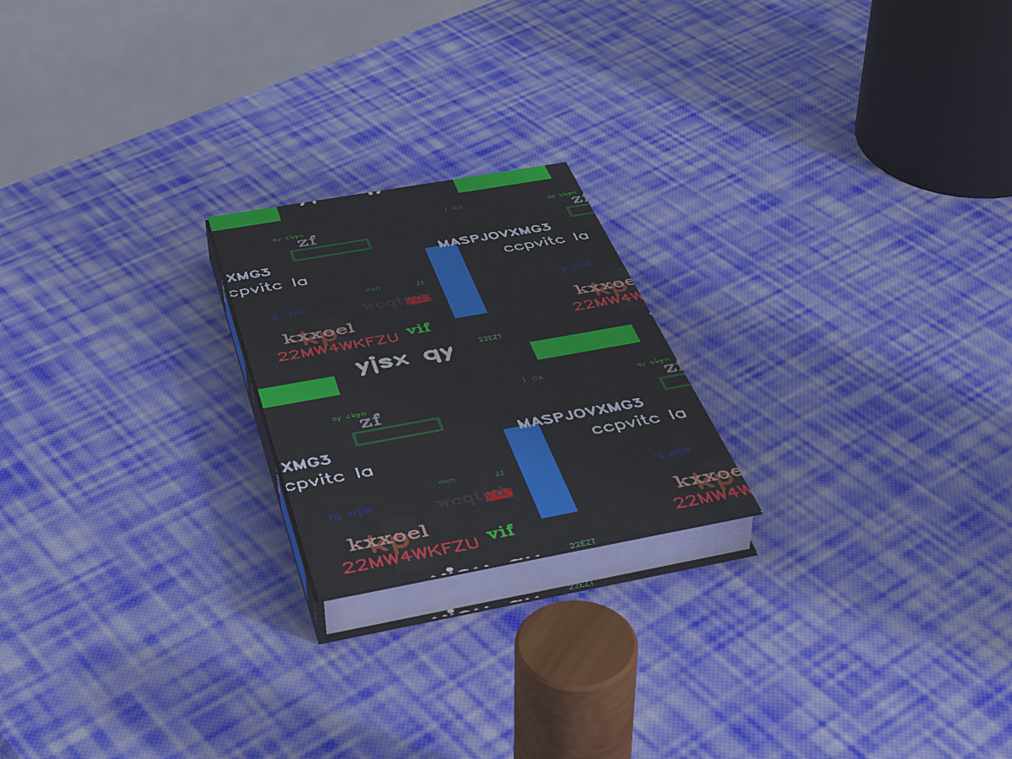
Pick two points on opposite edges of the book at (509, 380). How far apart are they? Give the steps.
Physical size ≈ 12.0 cm
Edges: (259, 431), (670, 348)
Size in pixels = √((670 − 259)² + (431 − 348)²) = 419 px
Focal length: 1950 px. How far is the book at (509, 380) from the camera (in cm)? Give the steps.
Distance from the camera = focal length × physical size / size in pixels = 1950 × 12.0 / 419 = 55.8 cm
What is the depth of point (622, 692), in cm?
39.5
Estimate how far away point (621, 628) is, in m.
0.40
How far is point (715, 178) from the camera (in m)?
0.66
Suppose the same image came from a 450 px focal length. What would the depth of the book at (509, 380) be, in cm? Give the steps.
Distance from the camera = focal length × physical size / size in pixels = 450 × 12.0 / 419 = 12.9 cm
